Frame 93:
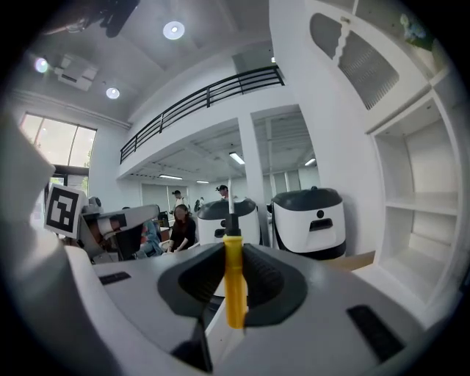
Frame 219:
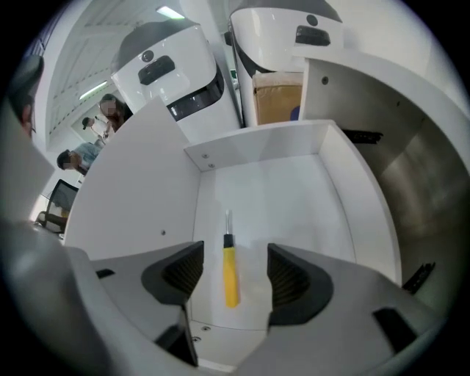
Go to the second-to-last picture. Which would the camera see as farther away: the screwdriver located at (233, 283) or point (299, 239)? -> My answer is point (299, 239).
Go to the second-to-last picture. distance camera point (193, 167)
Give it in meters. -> I'd say 4.25 metres.
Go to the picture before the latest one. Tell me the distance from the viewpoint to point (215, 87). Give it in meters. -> Its depth is about 2.00 metres.
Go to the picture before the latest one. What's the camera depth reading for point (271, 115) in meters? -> Depth: 1.63 metres.
